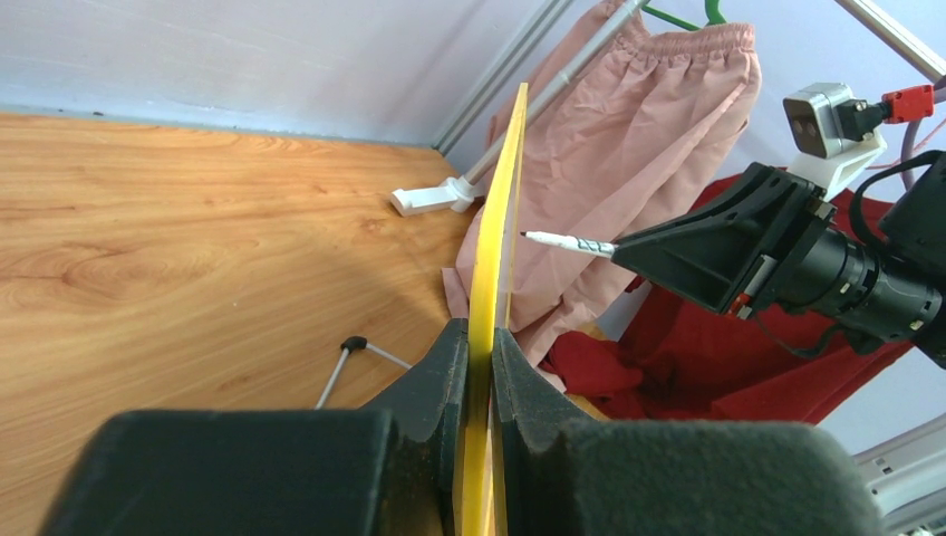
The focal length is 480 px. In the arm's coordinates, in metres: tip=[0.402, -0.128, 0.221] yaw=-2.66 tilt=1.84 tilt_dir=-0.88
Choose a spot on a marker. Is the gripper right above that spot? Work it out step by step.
Marker: pixel (569, 242)
Spot straight below the gripper: below the picture
Gap right in the picture ≈ 0.088 m
Gap up in the picture ≈ 0.193 m
Picture right, in the arm's axes = (cos(yaw), sin(yaw)) = (cos(-2.66), sin(-2.66)) = (-0.886, -0.463)
Picture up, in the arm's axes = (-sin(yaw), cos(yaw)) = (0.463, -0.886)
Move = gap right · picture right + gap up · picture up = 0.088 · (-0.886, -0.463) + 0.193 · (0.463, -0.886) = (0.011, -0.212) m
Goal = tip + move = (0.402, -0.128) + (0.011, -0.212) = (0.413, -0.340) m
Distance to move = √(0.011² + (-0.212)²) = 0.212 m
Lined up (within 0.02 m)? 0.212 ≥ 0.02, so no
